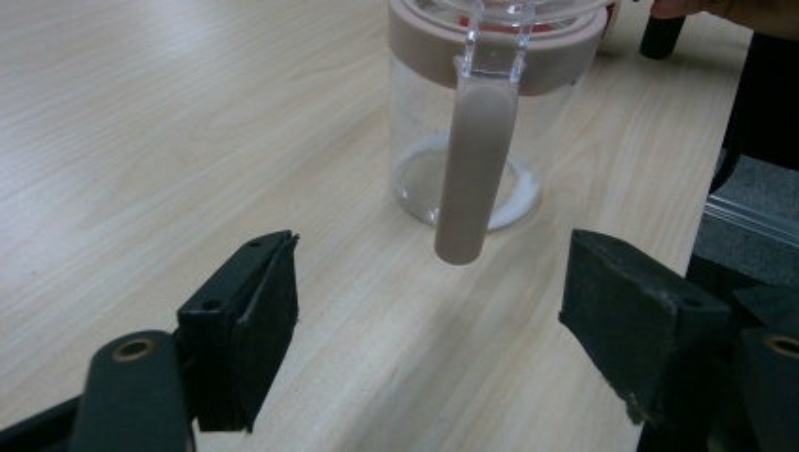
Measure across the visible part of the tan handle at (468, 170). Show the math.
Actual size: about 1.7 cm
Edges: (447, 167), (499, 175)
Size in pixels = sqrt((499 - 447)^2 + (175 - 167)^2) = 53 px
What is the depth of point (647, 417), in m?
0.073
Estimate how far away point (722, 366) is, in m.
0.064
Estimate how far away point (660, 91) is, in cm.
29.0
